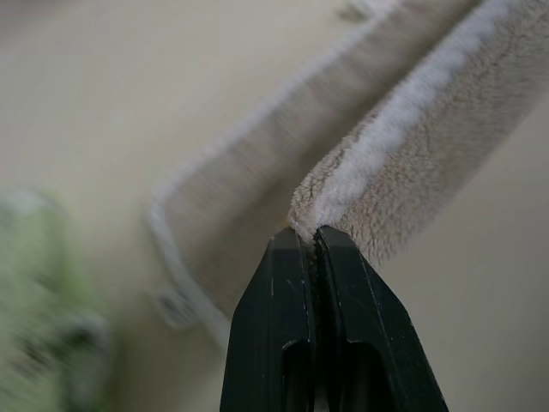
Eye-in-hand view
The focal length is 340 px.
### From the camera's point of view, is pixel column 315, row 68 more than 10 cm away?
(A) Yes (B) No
(A) Yes

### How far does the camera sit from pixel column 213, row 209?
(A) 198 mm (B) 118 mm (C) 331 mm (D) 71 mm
(A) 198 mm

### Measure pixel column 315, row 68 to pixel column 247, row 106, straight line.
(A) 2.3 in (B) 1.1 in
(A) 2.3 in

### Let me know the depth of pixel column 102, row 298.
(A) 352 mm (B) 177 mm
(B) 177 mm

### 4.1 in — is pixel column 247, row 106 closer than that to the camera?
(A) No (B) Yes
(A) No

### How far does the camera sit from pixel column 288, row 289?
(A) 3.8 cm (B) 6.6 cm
(B) 6.6 cm

